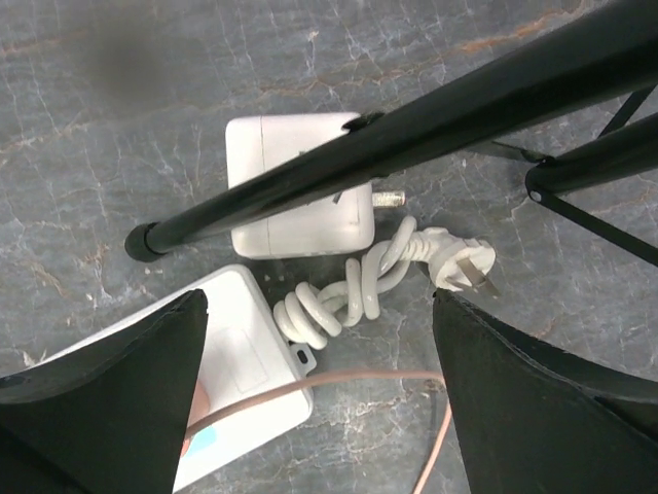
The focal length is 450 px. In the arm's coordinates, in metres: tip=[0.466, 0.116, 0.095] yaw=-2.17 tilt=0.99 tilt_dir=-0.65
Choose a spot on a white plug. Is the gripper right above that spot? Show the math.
White plug: at (324, 228)
Spot straight below the gripper: (313, 298)
Error right in the picture ≈ 0.003 m
Error up in the picture ≈ 0.027 m
Picture right, in the arm's axes = (cos(yaw), sin(yaw)) = (cos(-2.17), sin(-2.17)) = (-0.564, -0.826)
Picture up, in the arm's axes = (-sin(yaw), cos(yaw)) = (0.826, -0.564)
Move = error right × picture right + error up × picture up = 0.003 × (-0.564, -0.826) + 0.027 × (0.826, -0.564) = (0.021, -0.018) m
New position = tip + move = (0.466, 0.116) + (0.021, -0.018) = (0.487, 0.098) m
Length of the move = √(0.021² + (-0.018)²) = 0.028 m
Lined up (within 0.02 m)? 0.028 ≥ 0.02, so no
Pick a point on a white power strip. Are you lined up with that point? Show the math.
White power strip: at (251, 364)
Spot straight below the gripper: (313, 298)
Error right in the picture ≈ -0.027 m
Error up in the picture ≈ -0.029 m
Picture right, in the arm's axes = (cos(yaw), sin(yaw)) = (cos(-2.17), sin(-2.17)) = (-0.564, -0.826)
Picture up, in the arm's axes = (-sin(yaw), cos(yaw)) = (0.826, -0.564)
Move = error right × picture right + error up × picture up = -0.027 × (-0.564, -0.826) + (-0.029) × (0.826, -0.564) = (-0.009, 0.039) m
New position = tip + move = (0.466, 0.116) + (-0.009, 0.039) = (0.457, 0.155) m
Length of the move = √((-0.009)² + 0.039²) = 0.040 m
Lined up (within 0.02 m)? 0.040 ≥ 0.02, so no
